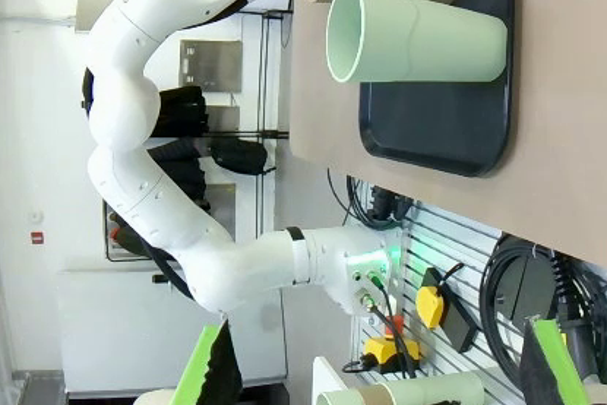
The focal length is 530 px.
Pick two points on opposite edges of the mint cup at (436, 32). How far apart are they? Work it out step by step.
Actual size ~ 17.0 cm
Opposite edges: (326, 32), (506, 32)
Size in pixels = 506 - 326 = 180 px
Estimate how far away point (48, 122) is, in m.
3.655
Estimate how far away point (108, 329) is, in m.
3.924
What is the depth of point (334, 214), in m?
3.295
